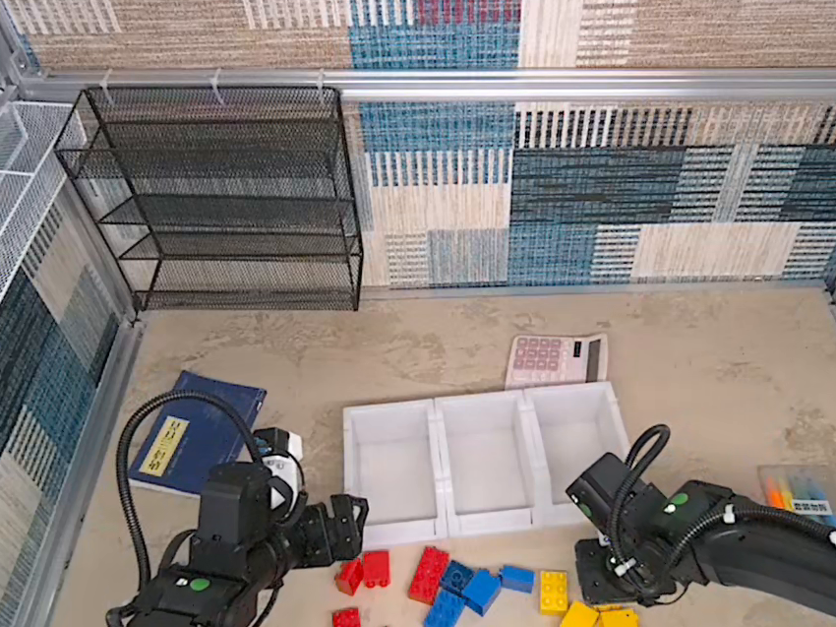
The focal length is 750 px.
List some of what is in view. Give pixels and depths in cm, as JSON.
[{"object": "black mesh shelf rack", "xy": [212, 198], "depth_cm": 112.0}, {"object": "pink calculator", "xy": [535, 358], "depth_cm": 112.0}]
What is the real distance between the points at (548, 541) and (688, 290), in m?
0.54
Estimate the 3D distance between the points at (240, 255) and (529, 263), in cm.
46.4
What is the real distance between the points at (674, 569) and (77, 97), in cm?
87.0
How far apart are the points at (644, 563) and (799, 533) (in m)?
0.15
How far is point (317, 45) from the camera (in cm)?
93.9
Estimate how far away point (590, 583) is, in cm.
79.0
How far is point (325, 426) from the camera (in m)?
1.07
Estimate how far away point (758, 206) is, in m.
1.16
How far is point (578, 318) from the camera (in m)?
1.19
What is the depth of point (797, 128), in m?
1.05
